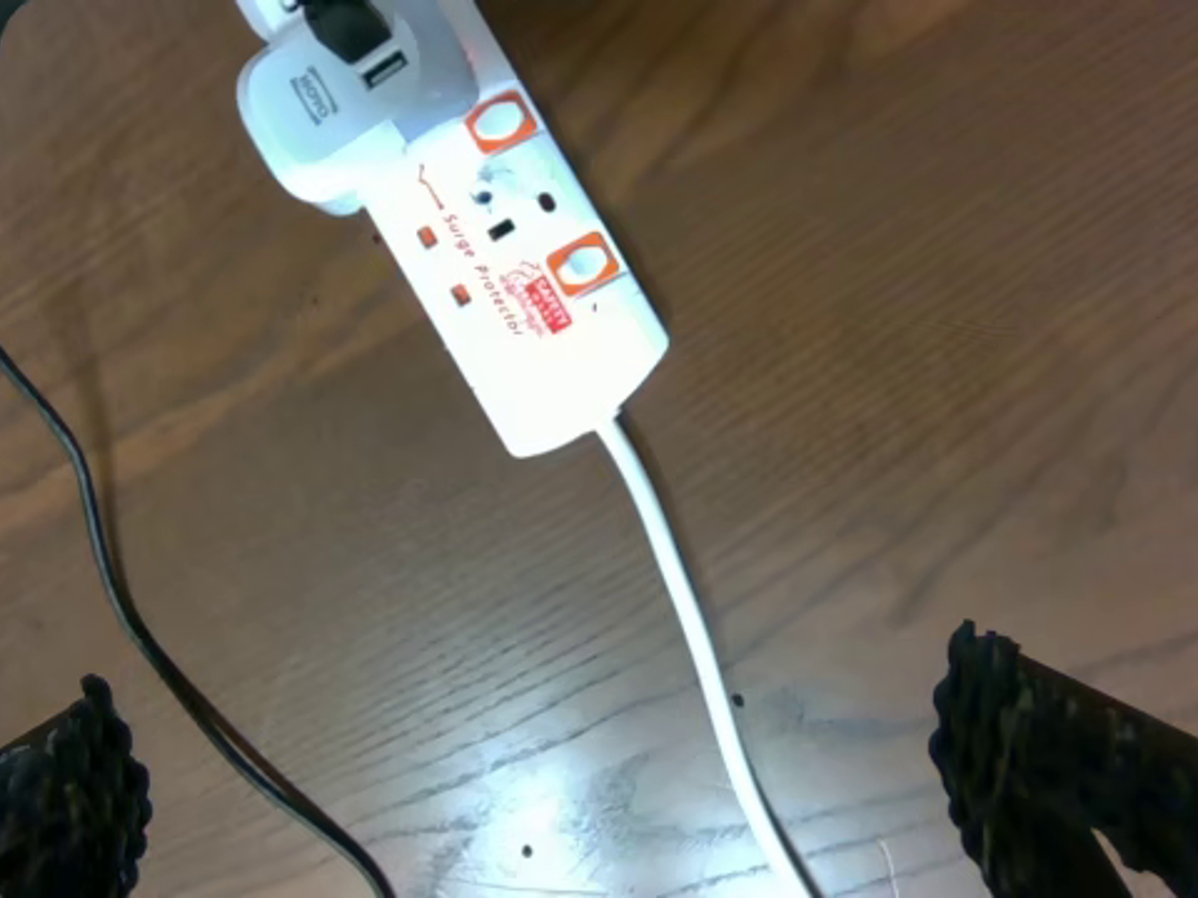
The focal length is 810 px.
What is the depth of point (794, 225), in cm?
28.2
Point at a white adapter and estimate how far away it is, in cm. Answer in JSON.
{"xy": [403, 133], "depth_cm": 23.7}
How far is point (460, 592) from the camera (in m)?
0.303
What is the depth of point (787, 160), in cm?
28.1
